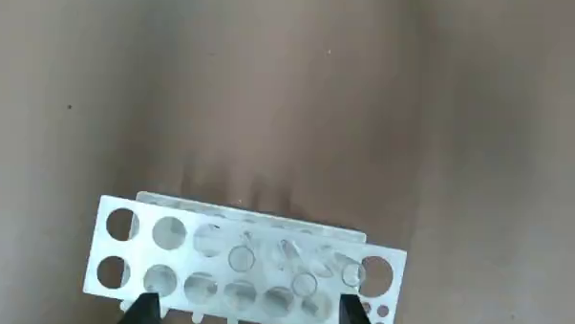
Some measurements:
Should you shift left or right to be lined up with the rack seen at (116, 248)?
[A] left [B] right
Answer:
A
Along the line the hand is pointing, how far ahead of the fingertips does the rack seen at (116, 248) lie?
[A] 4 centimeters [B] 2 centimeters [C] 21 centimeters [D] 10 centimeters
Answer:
D
